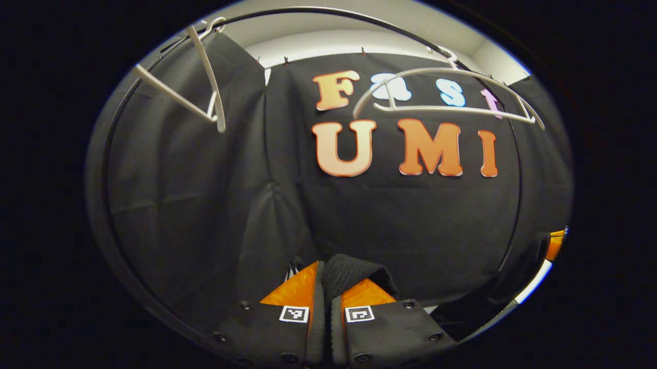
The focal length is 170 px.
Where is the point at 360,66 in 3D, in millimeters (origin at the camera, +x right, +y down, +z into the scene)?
(192, -791, 689)

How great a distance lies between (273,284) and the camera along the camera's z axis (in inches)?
27.27

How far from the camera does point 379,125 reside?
688 mm

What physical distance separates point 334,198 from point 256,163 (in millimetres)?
433

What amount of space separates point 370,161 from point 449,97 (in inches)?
25.51

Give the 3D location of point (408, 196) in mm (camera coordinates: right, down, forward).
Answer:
(358, 44, 660)

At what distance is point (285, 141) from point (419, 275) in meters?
1.102

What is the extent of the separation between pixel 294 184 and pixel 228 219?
1.284 feet

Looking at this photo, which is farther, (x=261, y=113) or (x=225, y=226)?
(x=261, y=113)

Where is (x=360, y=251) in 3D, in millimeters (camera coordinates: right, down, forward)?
(159, 358, 731)

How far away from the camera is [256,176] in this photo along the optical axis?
2.462ft

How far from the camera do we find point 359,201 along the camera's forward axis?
2.389 ft

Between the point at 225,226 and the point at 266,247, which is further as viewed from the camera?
the point at 266,247

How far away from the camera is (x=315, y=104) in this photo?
0.778m

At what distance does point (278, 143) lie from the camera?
0.829 meters

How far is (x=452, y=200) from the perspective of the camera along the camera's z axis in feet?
1.955

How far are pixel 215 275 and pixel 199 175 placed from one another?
47.1 cm

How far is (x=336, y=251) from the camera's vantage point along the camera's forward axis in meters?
0.767

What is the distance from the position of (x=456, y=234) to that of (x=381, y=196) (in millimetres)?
461

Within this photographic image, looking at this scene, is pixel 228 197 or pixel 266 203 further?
pixel 266 203

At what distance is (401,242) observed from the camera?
673 millimetres
